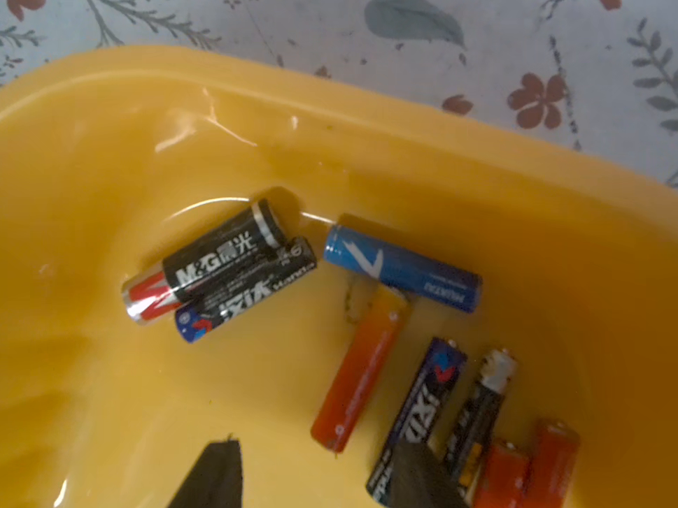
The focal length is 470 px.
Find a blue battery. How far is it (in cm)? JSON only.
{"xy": [360, 253], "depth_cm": 13.1}
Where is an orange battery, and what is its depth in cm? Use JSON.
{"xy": [388, 308], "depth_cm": 13.0}
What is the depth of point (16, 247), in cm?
11.0
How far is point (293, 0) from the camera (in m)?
0.154
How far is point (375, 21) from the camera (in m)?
0.150
